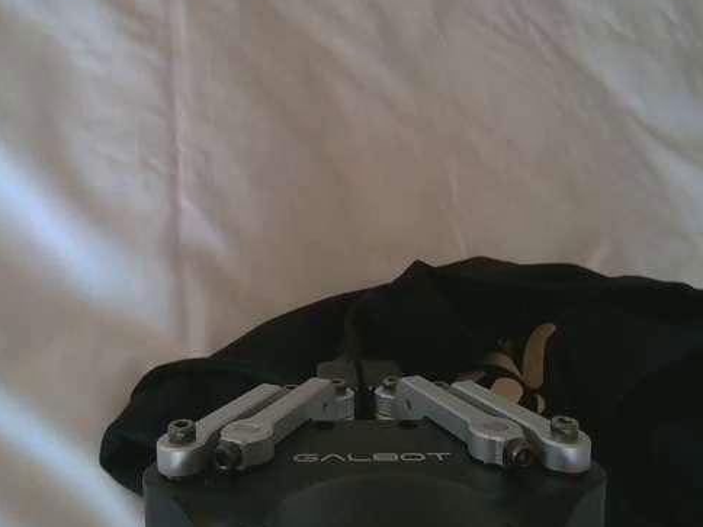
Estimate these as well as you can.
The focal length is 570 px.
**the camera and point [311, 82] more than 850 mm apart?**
Nope.

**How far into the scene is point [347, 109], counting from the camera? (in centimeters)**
It's about 39.2 cm away.

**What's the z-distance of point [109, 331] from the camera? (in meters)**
Looks like 0.256 m.

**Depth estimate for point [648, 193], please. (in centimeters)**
Looks like 46.1 cm.

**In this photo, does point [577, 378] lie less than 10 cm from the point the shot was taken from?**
Nope.

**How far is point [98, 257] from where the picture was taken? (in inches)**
The depth is 10.7 in.

